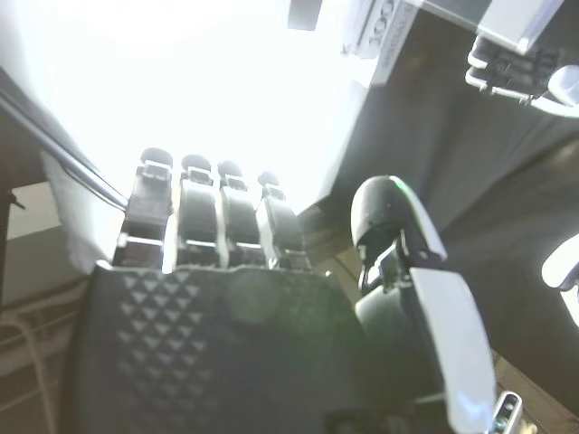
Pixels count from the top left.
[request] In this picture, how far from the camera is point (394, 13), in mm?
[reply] 330 mm
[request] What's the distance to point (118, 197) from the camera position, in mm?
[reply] 457 mm
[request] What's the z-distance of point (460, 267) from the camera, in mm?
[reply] 1192 mm
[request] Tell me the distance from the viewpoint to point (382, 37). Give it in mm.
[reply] 346 mm
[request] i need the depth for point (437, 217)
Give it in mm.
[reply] 1162 mm
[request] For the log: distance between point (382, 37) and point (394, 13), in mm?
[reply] 26 mm
